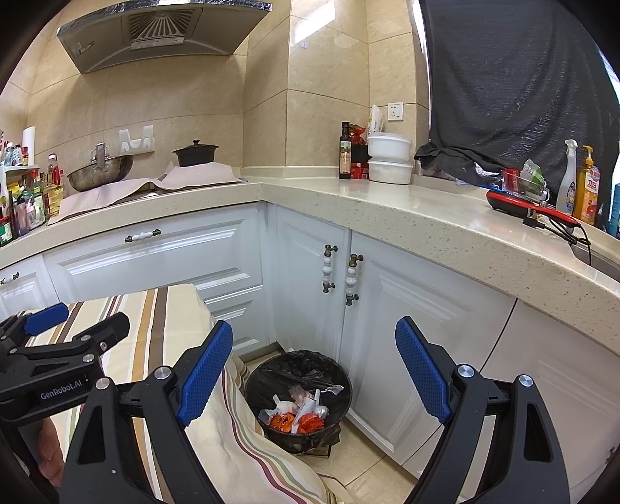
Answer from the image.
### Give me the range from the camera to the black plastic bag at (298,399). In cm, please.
57

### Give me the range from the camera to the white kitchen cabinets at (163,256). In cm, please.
63

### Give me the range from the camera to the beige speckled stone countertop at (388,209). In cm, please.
36

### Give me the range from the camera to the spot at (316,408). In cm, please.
52

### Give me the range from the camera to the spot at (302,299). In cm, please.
72

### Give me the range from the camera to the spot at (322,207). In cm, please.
50

